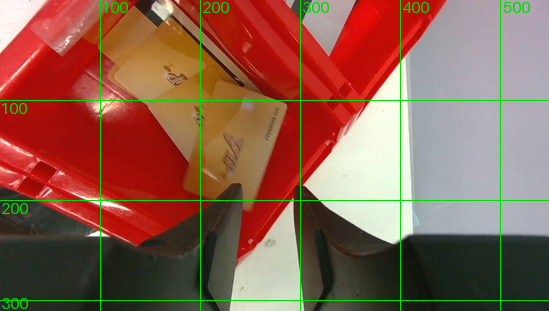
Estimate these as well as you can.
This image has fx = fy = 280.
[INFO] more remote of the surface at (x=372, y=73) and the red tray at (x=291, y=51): The surface at (x=372, y=73)
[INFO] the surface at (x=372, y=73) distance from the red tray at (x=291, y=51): 0.095 meters
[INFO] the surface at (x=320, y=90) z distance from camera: 0.156 meters
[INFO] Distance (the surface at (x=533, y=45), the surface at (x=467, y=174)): 0.131 meters
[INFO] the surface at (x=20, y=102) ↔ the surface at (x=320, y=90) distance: 0.137 meters
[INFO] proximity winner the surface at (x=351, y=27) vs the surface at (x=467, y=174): The surface at (x=351, y=27)
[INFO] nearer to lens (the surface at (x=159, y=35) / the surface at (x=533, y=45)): The surface at (x=159, y=35)
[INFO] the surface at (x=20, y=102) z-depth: 0.114 meters
